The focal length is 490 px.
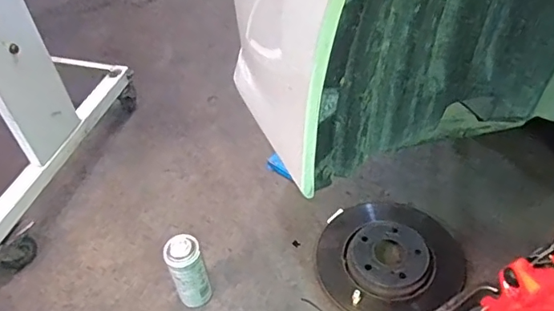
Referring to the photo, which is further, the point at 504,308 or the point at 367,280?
the point at 367,280

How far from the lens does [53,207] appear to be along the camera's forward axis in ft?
3.83

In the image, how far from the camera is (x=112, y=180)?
1231 mm

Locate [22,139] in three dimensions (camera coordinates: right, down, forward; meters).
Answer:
(-0.537, -0.035, 1.052)

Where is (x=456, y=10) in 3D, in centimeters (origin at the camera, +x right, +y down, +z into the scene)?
(20.3, -16.4, 55.1)

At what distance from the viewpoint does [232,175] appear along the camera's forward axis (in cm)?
122.7

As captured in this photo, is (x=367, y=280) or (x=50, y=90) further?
(x=50, y=90)

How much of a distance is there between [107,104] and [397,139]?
851 millimetres

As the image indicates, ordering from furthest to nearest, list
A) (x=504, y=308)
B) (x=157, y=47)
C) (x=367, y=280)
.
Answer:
(x=157, y=47) > (x=367, y=280) > (x=504, y=308)

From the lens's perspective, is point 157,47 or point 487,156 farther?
point 157,47

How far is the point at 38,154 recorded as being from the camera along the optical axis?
108.5 centimetres

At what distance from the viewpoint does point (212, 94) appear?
4.746 feet

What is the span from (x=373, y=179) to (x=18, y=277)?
2.718 ft

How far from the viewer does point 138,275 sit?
3.362 ft

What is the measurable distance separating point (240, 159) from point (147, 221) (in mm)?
279

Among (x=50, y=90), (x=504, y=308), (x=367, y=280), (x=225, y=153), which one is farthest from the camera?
(x=225, y=153)

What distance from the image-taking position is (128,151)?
130.2 centimetres

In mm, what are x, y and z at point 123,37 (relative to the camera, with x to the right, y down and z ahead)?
(-529, -407, 1712)

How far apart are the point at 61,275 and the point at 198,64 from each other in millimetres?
758

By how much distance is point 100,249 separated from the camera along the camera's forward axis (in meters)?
1.09

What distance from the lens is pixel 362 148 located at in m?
0.62

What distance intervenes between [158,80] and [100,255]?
24.41 inches

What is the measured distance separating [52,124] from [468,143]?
962 mm
